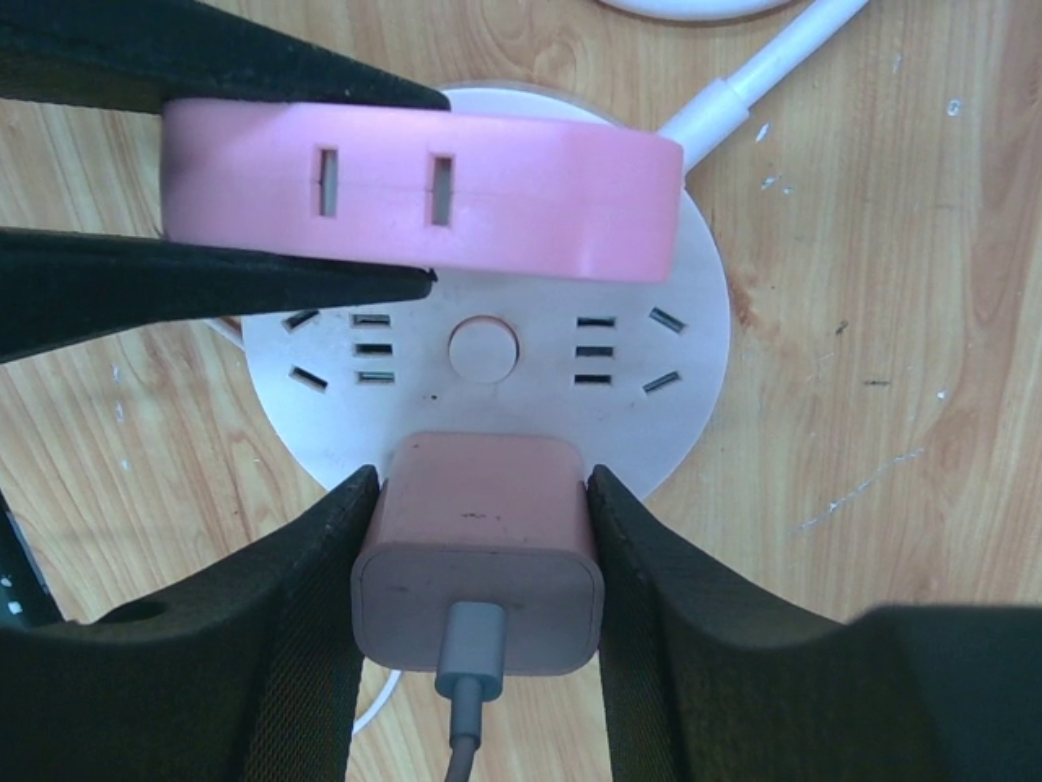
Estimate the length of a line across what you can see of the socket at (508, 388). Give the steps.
Actual size ≈ 9.5 cm
Opposite edges: (290, 450), (729, 326)
Size in pixels = sqrt((729 - 290)^2 + (450 - 326)^2) = 456 px
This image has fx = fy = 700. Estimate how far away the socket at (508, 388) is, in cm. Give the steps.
Distance = focal length * actual size / size in pixels = 700 * 9.5 / 456 = 14.6 cm
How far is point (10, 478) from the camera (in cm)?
19.6
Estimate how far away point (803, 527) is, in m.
0.194
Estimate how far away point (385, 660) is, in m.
0.117
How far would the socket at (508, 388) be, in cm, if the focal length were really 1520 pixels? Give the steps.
Distance = focal length * actual size / size in pixels = 1520 * 9.5 / 456 = 31.7 cm
